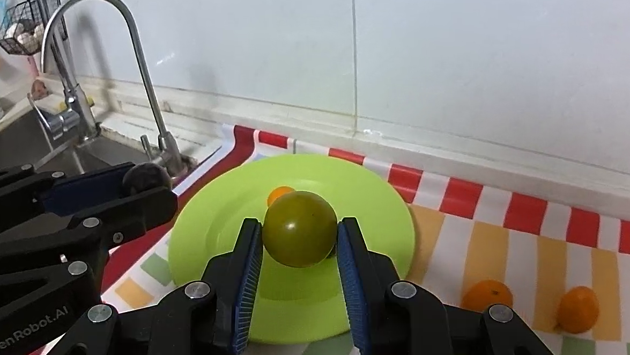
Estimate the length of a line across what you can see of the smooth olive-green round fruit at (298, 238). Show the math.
True size ≈ 2.9 cm
Opposite edges: (297, 267), (302, 191)
Apparent size = √((302 − 297)² + (267 − 191)²) = 76 px
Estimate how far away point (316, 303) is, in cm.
22.8
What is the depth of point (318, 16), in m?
0.32
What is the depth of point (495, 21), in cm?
23.5
